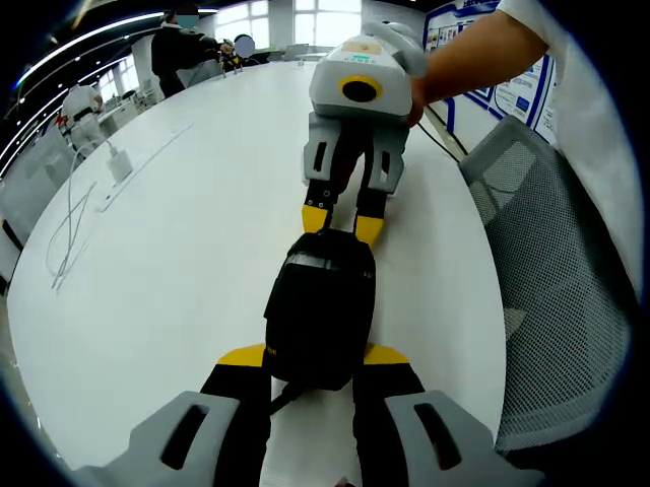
(1) Is the surface at (261, 166) or is the tape measure located at (320, 298) the farther one from the camera?
Options: the tape measure located at (320, 298) | the surface at (261, 166)
Solution: the surface at (261, 166)
(2) I want to know how far the surface at (321, 168) is from the camera.
Options: 6.6 in | 3.2 in
Solution: 6.6 in
(3) From where this photo was taken, how far away is the surface at (243, 285)?
Options: 1.4 in | 3.1 in | 6.8 in
Solution: 6.8 in
(4) Please tell me the depth of the surface at (288, 224) as seen from the camera.
Options: 8.4 in | 3.9 in
Solution: 8.4 in
